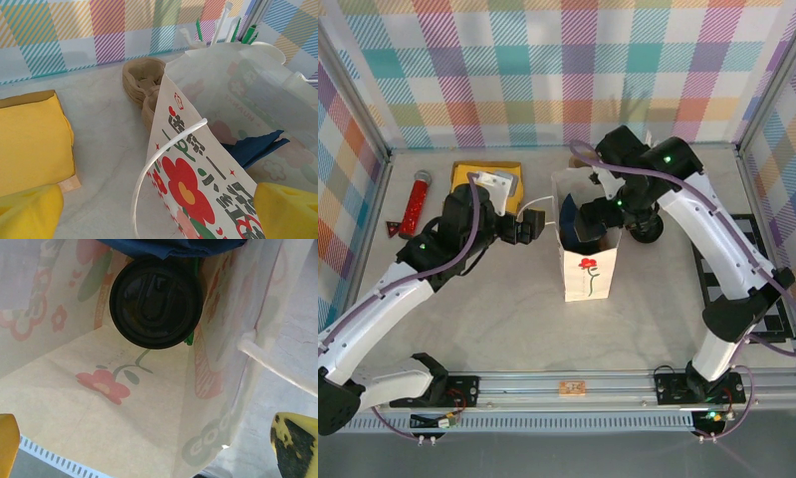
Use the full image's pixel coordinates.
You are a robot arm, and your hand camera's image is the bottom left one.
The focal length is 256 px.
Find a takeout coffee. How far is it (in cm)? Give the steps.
Location: (156, 302)
Edges: (110, 292), (200, 314)
Size in pixels = √((200 − 110)² + (314 − 292)²) = 93 px
Physical size ≈ 8.6 cm
Depth = focal length × physical size ÷ size in pixels = 256 × 8.6 ÷ 93 = 23.7 cm
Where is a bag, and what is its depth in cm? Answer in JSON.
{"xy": [65, 387], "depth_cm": 15.8}
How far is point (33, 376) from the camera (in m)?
0.159
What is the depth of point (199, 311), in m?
0.229
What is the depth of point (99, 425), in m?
0.137
